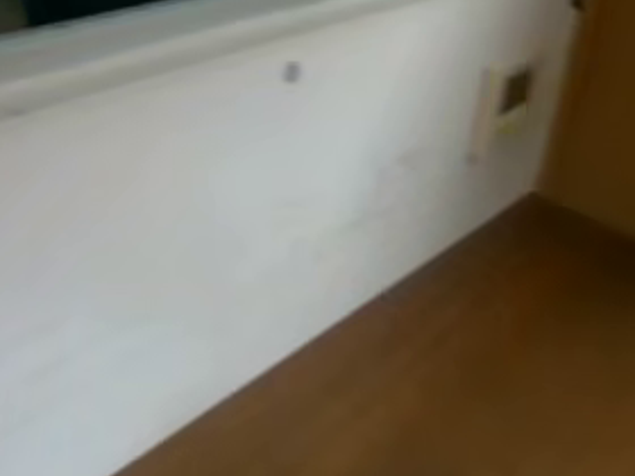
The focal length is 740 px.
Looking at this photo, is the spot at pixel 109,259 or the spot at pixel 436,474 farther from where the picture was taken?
the spot at pixel 436,474
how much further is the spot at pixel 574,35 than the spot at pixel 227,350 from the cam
approx. 308 millimeters
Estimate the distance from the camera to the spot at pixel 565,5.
approx. 983 millimeters
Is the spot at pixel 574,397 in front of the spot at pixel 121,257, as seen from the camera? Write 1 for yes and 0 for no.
0
